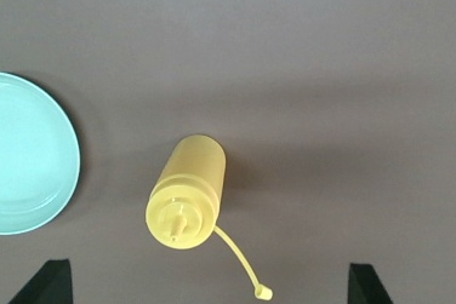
- lateral offset of the yellow squeeze bottle at (184, 195) from the gripper fingers?
Options: left 4 cm | right 4 cm
- left 4 cm
